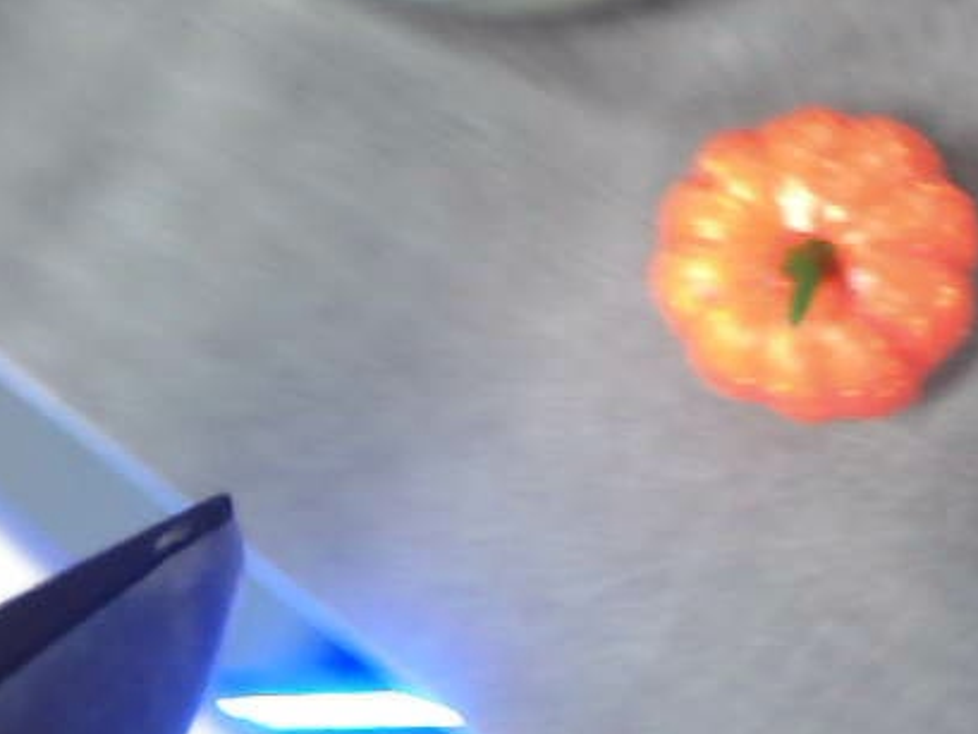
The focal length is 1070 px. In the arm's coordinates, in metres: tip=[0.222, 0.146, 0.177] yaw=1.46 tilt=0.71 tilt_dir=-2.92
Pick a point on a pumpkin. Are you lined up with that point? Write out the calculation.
Pumpkin: pixel (814, 261)
Spot straight below the gripper: (785, 591)
Gap right in the picture: about 0.016 m
Gap up in the picture: about 0.072 m
Picture right, in the arm's axes = (cos(yaw), sin(yaw)) = (cos(1.46), sin(1.46)) = (0.111, 0.994)
Picture up, in the arm's axes = (-sin(yaw), cos(yaw)) = (-0.994, 0.111)
Move = gap right * picture right + gap up * picture up = 0.016 * (0.111, 0.994) + 0.072 * (-0.994, 0.111) = (-0.070, 0.024) m
Goal = tip + move = (0.222, 0.146) + (-0.070, 0.024) = (0.152, 0.170) m
Distance to move = sqrt((-0.070)^2 + 0.024^2) = 0.074 m
Lined up (within 0.02 m)? 0.074 >= 0.02, so no
